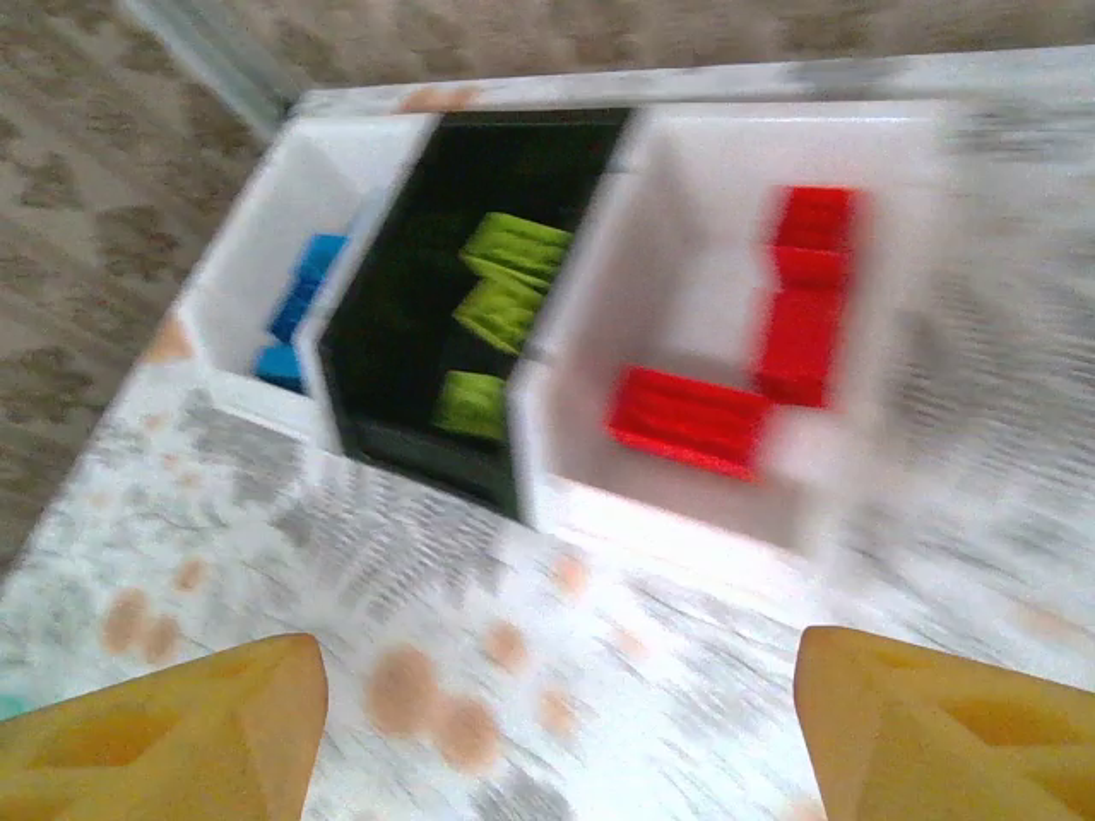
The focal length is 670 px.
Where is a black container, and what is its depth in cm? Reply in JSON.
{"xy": [534, 166], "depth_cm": 33.2}
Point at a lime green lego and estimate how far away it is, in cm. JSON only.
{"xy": [519, 248], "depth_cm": 36.0}
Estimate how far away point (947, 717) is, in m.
0.07
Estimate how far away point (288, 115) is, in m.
0.63
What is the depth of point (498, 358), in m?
0.36
